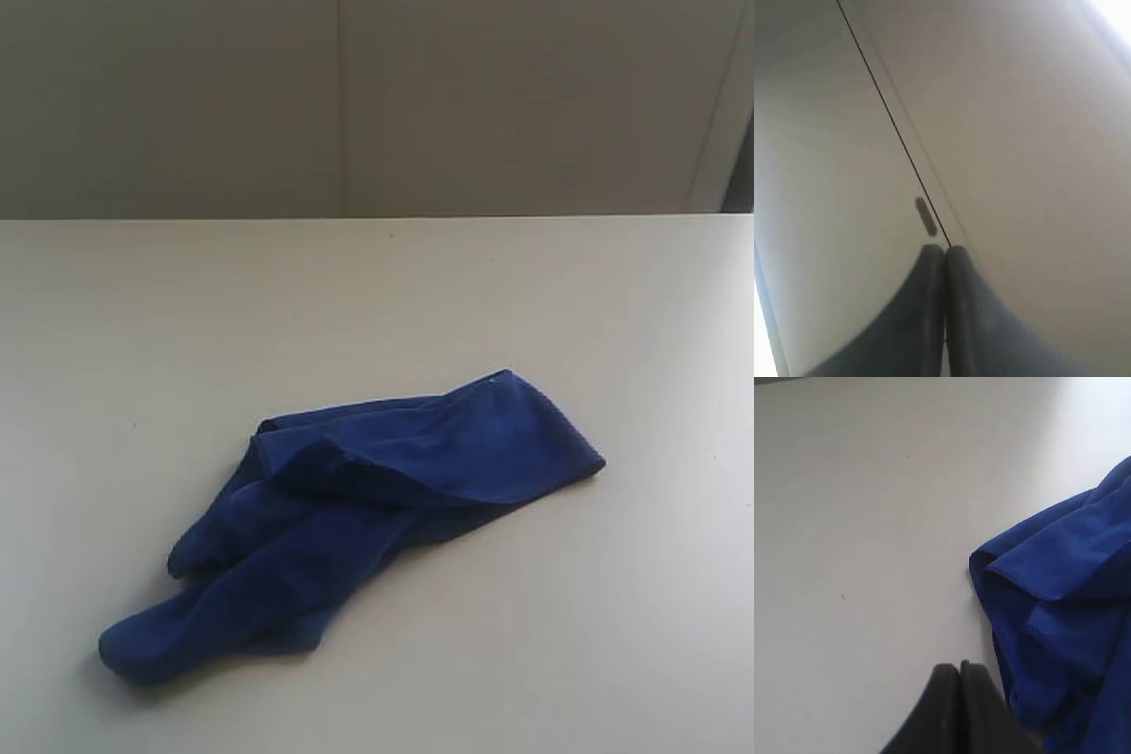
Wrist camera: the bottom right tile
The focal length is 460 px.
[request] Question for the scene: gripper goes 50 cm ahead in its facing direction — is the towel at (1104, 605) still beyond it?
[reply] no
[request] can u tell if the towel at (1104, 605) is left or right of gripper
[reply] Looks like right.
